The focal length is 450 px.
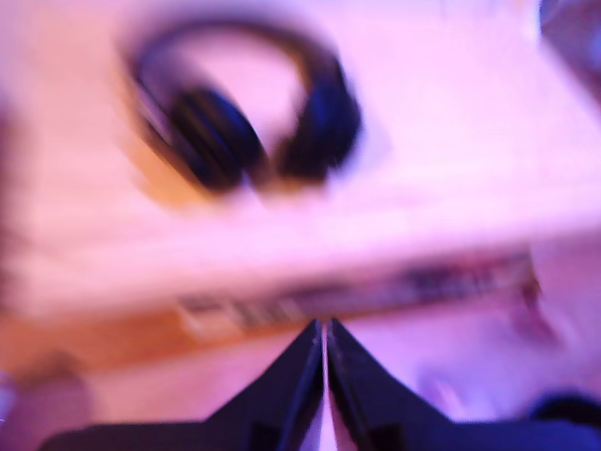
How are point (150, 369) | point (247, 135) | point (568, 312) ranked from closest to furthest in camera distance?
1. point (247, 135)
2. point (150, 369)
3. point (568, 312)

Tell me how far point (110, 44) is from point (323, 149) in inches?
7.82

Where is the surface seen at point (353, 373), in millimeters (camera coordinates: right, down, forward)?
(11, 31, 95)

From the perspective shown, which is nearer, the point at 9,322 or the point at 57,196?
the point at 57,196

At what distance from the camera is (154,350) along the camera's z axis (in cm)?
37.2

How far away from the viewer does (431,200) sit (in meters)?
0.306

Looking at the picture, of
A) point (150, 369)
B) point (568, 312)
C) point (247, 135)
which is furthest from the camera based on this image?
point (568, 312)

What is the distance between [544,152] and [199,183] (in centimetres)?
25.7

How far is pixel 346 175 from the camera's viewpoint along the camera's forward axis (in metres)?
0.308

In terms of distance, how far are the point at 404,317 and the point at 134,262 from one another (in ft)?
0.829

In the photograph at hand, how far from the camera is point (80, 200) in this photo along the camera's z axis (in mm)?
273

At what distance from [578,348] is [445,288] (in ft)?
0.460

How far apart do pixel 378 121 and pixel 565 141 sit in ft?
0.495

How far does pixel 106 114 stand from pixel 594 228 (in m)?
0.354

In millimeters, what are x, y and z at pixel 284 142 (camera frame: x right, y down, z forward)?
(-10, -50, 273)

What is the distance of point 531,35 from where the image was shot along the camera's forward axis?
0.433 meters

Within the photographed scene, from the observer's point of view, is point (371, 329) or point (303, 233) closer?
point (303, 233)

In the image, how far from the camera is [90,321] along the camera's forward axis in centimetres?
38.0

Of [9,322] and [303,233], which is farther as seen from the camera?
[9,322]

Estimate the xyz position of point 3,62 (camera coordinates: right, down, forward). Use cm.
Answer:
(-32.7, -17.9, 51.7)

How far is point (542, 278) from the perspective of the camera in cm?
45.5

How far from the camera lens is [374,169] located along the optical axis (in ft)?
1.032

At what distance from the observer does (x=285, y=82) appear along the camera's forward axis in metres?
0.338
